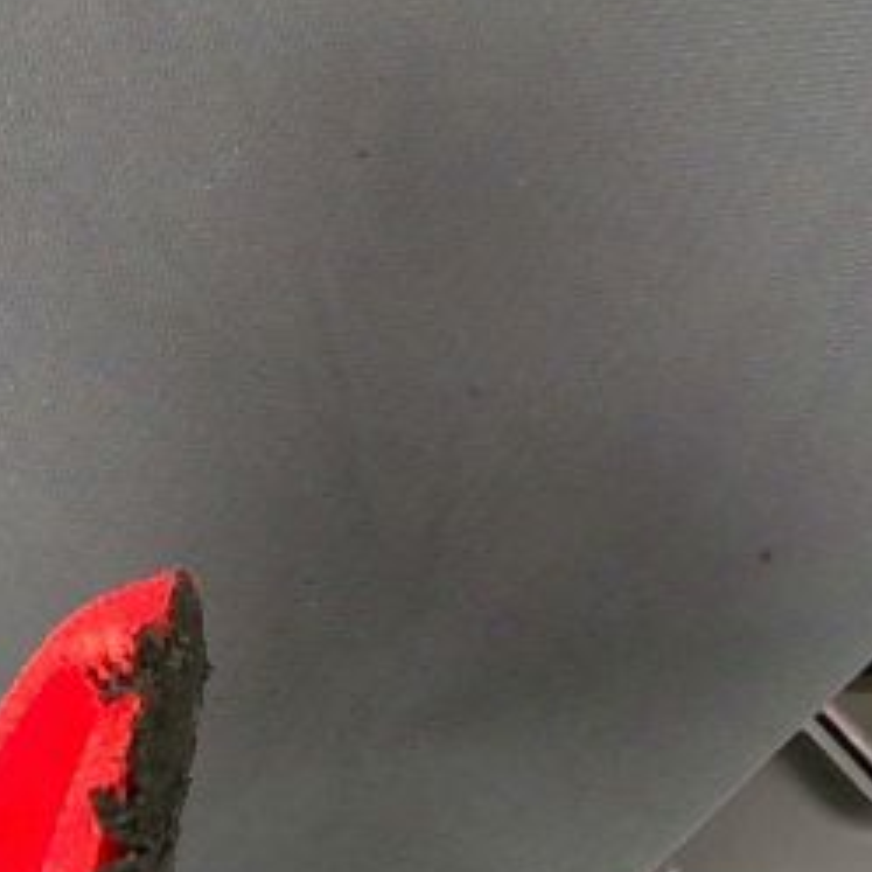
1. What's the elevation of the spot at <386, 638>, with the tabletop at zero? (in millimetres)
0 millimeters
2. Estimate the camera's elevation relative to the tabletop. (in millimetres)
185 millimeters
